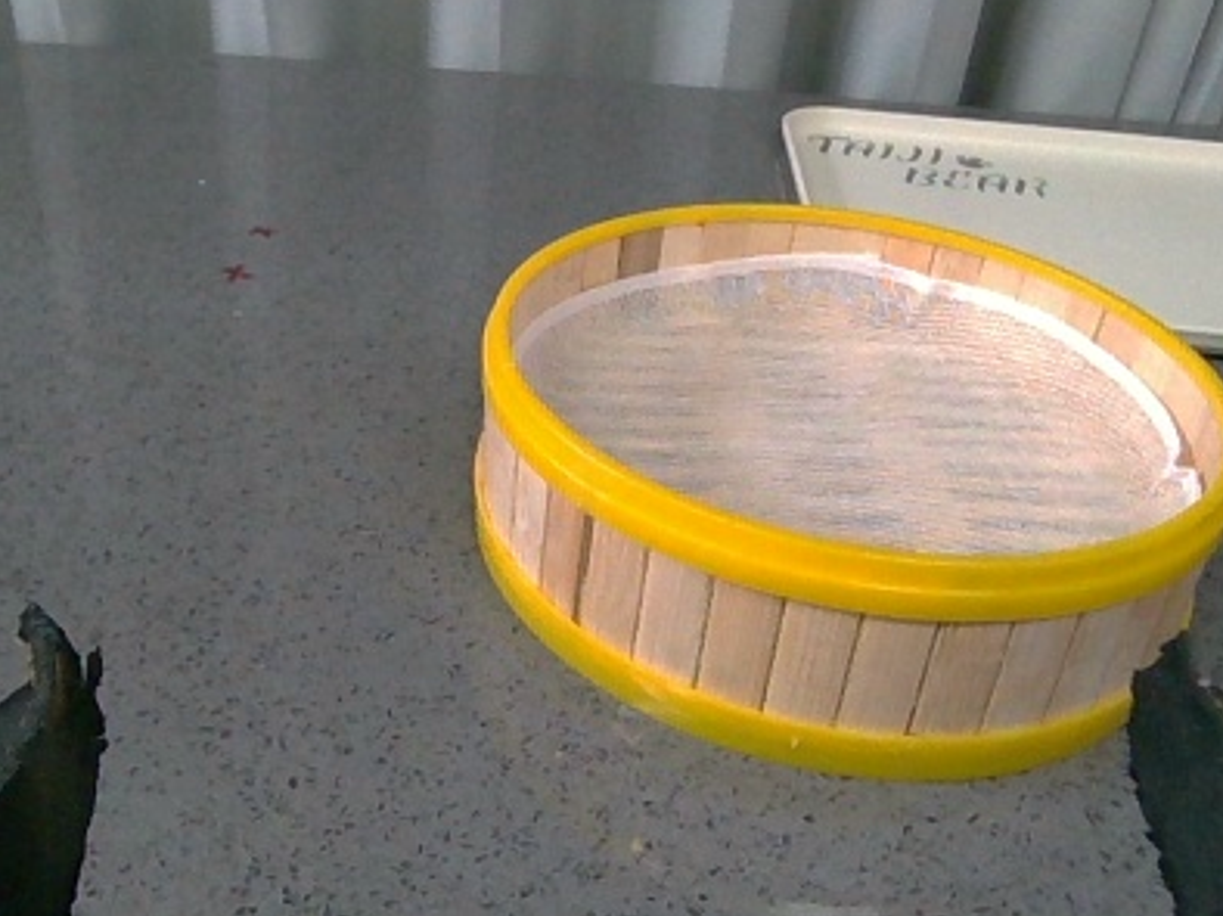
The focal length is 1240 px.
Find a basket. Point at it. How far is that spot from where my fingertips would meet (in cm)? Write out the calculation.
Where the fingertips would meet: at (600, 709), depth ~ 10.2 cm
Basket: at (786, 644), depth ~ 29.6 cm
Forward = object depth - fingertip depth = 29.6 - 10.2 = 19.4 cm
Right of the fingertips ~ 6.1 cm
Down from the fingertips ~ 2.5 cm
Straight-line distance = sqrt(forward**2 + right**2 + down**2) = sqrt(19.4**2 + 6.1**2 + 2.5**2) = 20.5 cm
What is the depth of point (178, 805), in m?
0.293
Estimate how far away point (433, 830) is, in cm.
29.0
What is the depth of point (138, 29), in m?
0.835
